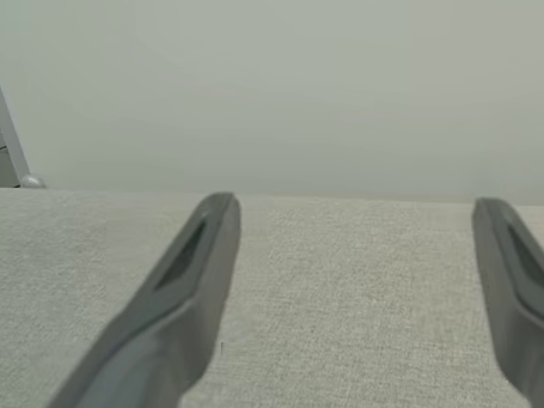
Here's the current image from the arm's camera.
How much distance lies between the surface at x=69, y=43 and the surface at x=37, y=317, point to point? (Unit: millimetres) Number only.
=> 496
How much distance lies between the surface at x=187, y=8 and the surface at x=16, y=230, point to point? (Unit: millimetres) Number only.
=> 330
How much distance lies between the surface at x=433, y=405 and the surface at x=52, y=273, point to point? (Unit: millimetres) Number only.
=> 275
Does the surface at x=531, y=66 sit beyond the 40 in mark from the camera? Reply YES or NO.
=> NO
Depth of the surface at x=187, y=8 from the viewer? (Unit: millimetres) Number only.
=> 685
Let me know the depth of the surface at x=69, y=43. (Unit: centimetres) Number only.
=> 77.4
